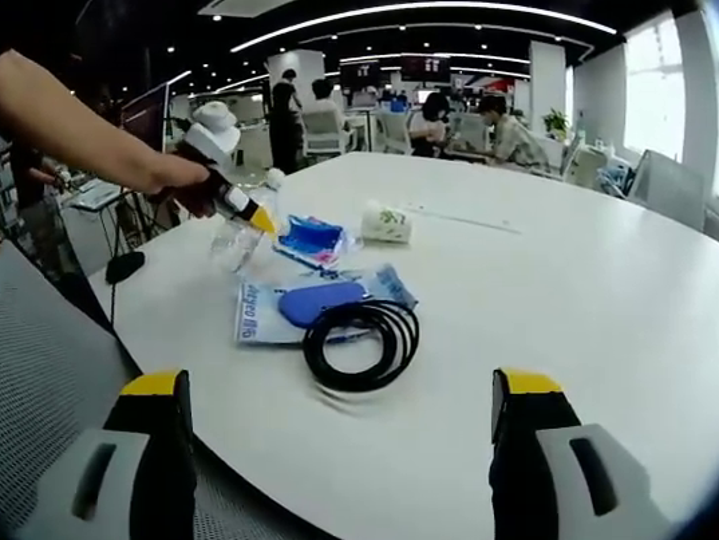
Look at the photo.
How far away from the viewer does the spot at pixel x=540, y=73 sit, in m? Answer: 3.49 meters
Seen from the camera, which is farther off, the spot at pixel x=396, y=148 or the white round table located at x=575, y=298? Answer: the spot at pixel x=396, y=148
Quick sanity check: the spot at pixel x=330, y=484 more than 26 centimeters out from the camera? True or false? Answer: false
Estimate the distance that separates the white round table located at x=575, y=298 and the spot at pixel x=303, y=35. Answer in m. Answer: 6.46 meters
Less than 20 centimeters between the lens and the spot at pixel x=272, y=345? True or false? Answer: false
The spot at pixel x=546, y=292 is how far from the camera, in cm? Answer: 36 centimeters
